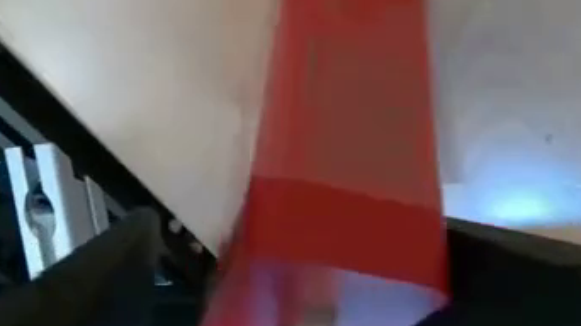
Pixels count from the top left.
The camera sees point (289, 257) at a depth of 7.4 cm.
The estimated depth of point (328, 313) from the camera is 8.7 cm.
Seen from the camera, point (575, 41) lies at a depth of 10.6 cm.
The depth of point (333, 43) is 8.9 cm.
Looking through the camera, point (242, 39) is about 11.3 cm away.
